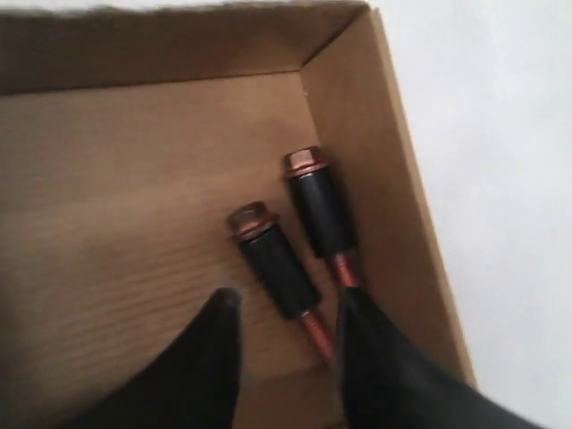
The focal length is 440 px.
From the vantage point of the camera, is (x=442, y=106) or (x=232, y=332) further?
(x=442, y=106)

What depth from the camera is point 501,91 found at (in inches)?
10.82

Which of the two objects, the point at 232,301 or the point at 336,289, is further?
the point at 336,289

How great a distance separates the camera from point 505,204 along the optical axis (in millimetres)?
266

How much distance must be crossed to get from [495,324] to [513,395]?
0.130 ft

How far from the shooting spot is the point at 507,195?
0.875 ft

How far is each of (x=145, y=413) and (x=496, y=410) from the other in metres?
0.051

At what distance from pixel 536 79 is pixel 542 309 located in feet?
0.465

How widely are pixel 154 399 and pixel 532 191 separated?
265 millimetres

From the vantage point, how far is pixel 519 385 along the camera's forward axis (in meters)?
0.253

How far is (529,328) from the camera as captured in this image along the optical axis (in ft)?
0.850

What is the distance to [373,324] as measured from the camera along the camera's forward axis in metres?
0.093

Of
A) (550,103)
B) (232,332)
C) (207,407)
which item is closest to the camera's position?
(207,407)

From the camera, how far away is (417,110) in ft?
0.863

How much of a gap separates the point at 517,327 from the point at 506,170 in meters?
0.092

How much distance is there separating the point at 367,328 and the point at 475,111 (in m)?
0.218

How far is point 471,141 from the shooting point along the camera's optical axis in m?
0.267

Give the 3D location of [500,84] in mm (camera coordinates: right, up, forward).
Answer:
(132, 69, 275)

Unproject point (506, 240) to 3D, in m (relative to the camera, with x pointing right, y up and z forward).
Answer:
(0.130, -0.027, 0.263)

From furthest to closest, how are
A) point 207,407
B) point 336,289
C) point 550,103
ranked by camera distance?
point 550,103
point 336,289
point 207,407

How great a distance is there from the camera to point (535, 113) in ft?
0.909

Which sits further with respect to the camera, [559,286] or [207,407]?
[559,286]

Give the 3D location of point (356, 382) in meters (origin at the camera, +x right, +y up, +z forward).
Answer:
(0.015, -0.040, 0.095)
